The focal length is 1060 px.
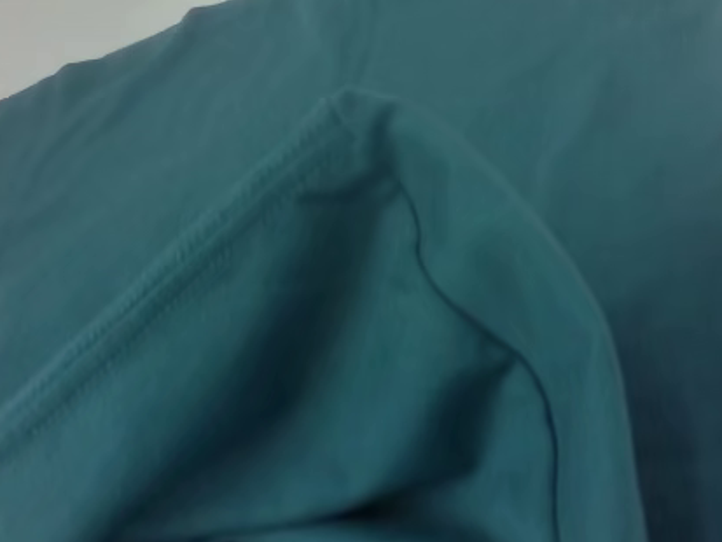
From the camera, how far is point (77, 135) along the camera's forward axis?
54.6cm

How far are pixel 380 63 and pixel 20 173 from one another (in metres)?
0.212

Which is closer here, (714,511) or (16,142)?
(714,511)

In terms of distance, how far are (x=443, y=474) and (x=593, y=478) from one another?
44 mm

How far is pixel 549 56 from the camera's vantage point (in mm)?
392

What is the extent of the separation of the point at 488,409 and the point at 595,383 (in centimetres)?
3.2

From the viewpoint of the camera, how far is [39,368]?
0.417 m

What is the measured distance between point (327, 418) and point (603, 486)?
82 millimetres

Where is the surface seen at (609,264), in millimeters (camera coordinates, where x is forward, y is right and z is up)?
(308, 72, 2)

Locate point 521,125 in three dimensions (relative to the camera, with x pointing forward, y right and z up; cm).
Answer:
(37.3, 5.6, 5.1)

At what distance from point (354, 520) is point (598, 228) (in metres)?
0.115

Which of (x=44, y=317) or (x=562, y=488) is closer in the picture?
(x=562, y=488)

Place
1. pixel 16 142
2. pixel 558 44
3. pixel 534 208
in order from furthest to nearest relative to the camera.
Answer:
1. pixel 16 142
2. pixel 558 44
3. pixel 534 208

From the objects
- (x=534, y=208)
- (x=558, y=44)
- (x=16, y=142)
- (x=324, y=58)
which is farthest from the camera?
(x=16, y=142)

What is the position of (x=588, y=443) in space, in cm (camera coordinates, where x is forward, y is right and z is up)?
(26.2, 5.6, -4.3)

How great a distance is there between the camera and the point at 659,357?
0.912ft

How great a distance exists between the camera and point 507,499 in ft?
0.872

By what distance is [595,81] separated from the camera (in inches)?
14.56

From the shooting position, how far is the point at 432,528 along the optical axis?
27.0cm

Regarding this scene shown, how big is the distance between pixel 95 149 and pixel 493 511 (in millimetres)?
332

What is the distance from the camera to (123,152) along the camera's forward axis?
1.672ft

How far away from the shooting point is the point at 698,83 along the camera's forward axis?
343mm
